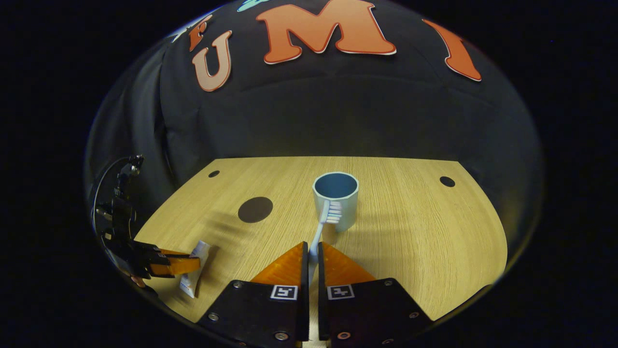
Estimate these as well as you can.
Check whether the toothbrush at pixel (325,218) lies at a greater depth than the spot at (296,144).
No
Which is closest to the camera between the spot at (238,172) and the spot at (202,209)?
That would be the spot at (202,209).
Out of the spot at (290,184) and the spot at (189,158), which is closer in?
The spot at (290,184), it seems.
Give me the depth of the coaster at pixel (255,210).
About 0.364 meters.
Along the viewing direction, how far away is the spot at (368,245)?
The depth is 0.242 meters.
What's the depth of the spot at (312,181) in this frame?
Its depth is about 0.439 meters.
